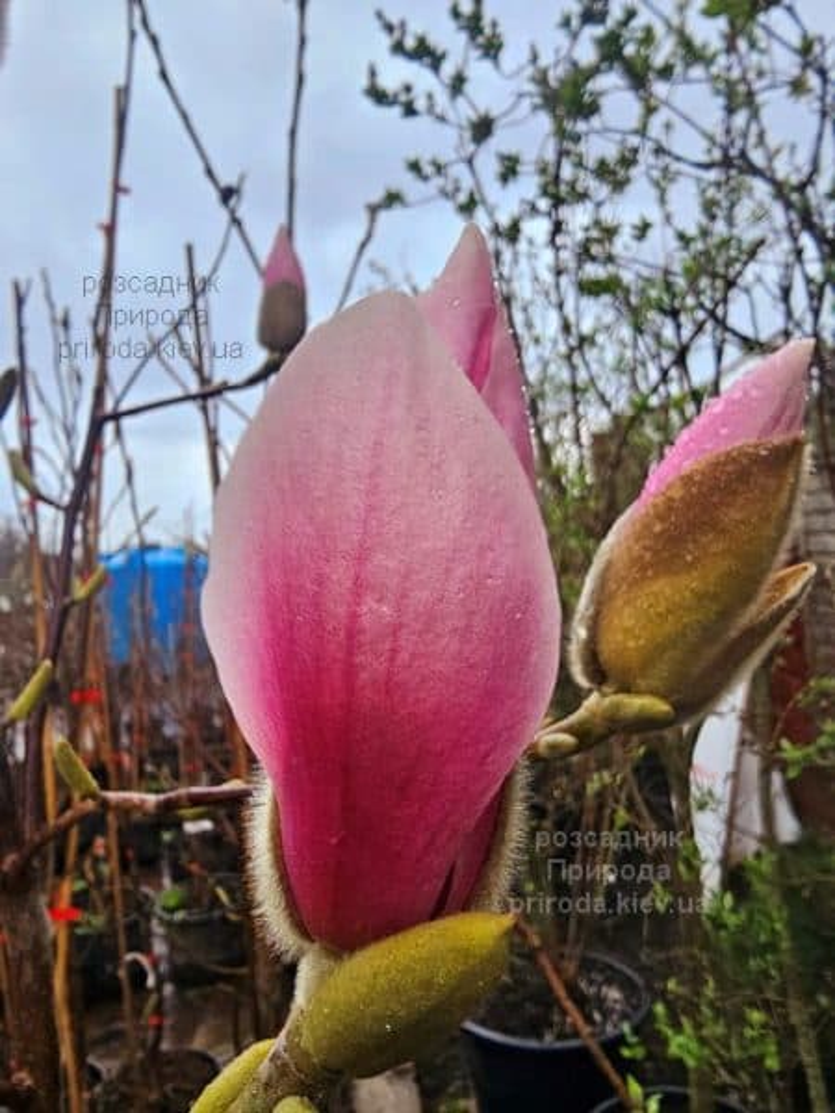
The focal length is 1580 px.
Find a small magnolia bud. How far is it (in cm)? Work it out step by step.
Position in the image: (403, 993)
Endpoints: (307, 1054), (513, 924)
Apparent span = sqrt((513 - 307)^2 + (1054 - 924)^2) = 244 px
Actual span: about 2.9 cm
Depth = focal length * actual span / apparent span = 1580 * 2.9 / 244 = 18.8 cm
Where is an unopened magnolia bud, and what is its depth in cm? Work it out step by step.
Position in the image: (693, 577)
Endpoints: (615, 689), (793, 436)
Apparent span = sqrt((793 - 615)^2 + (689 - 436)^2) = 309 px
Actual span: about 4.1 cm
Depth = focal length * actual span / apparent span = 1580 * 4.1 / 309 = 21.0 cm
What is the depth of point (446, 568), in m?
0.187
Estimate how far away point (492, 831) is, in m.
0.199
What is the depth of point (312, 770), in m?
0.193
